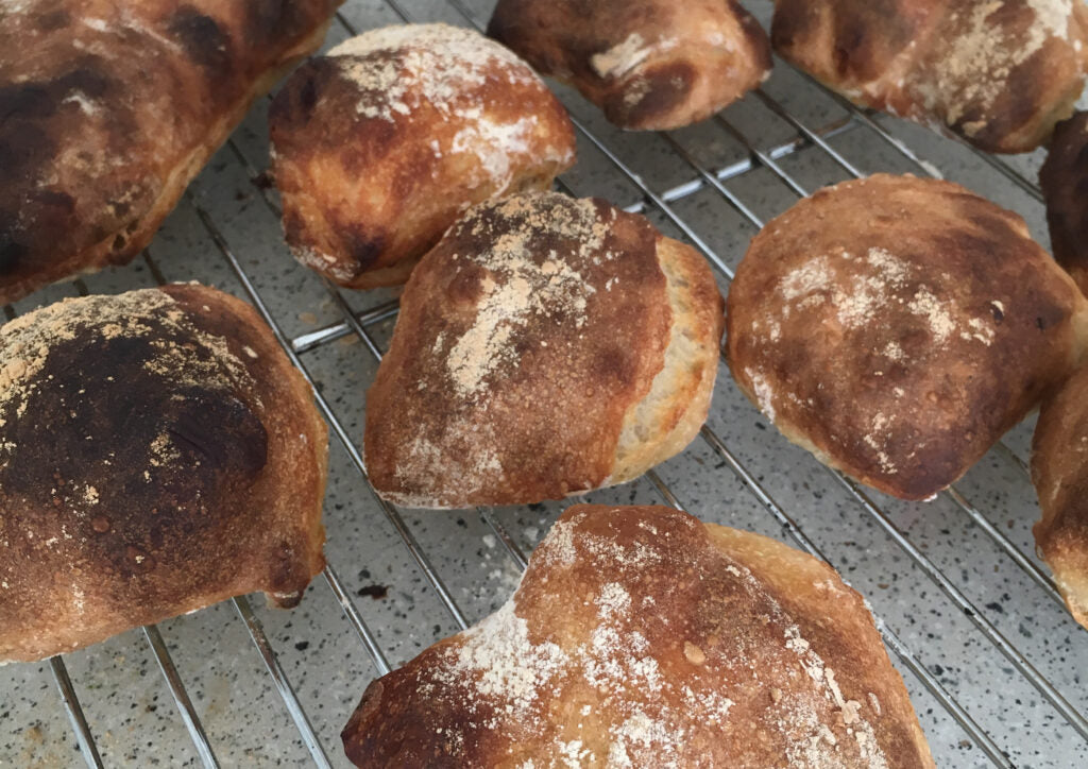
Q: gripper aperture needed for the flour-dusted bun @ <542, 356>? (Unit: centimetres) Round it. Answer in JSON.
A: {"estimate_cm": 10}
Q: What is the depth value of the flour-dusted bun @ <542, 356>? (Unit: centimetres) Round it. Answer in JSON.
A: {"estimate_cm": 36}
